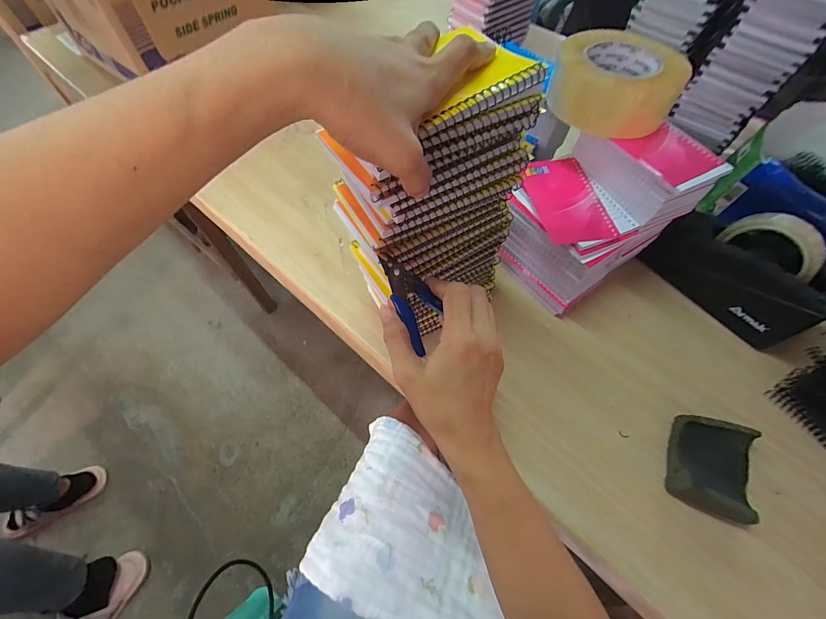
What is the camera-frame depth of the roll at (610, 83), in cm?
39.8
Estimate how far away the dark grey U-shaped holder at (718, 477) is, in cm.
37.7
